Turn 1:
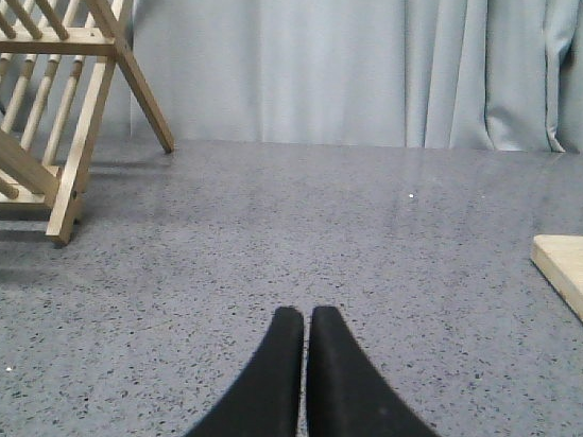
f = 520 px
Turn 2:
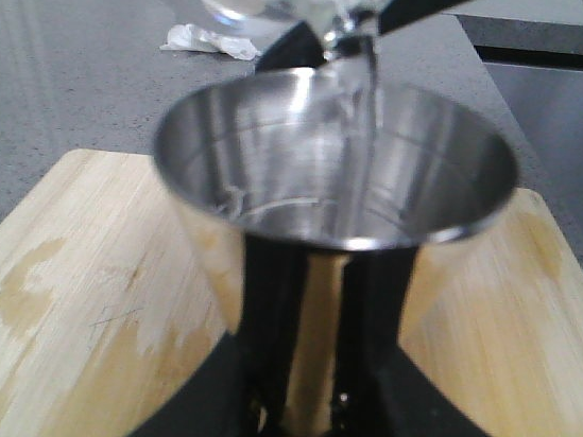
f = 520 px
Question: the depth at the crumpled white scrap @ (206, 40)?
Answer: about 488 mm

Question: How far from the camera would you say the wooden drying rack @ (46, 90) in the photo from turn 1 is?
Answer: about 465 mm

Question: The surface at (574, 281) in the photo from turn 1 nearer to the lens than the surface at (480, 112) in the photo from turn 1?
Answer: yes

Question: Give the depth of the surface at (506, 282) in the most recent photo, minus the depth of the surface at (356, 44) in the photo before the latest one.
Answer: -415 mm

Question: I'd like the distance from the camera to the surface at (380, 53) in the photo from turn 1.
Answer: about 652 mm

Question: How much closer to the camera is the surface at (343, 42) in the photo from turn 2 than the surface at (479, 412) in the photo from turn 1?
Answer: 158 mm

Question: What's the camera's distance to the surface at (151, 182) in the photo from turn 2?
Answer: about 288 mm

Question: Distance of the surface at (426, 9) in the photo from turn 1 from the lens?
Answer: about 632 mm

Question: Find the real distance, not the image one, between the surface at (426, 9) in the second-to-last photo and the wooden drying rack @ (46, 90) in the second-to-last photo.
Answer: about 439 mm

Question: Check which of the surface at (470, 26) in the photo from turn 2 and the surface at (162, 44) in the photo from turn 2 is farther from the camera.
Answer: the surface at (470, 26) in the photo from turn 2

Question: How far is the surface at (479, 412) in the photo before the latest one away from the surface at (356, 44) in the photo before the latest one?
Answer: about 514 mm

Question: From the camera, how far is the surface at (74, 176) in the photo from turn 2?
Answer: about 288 mm

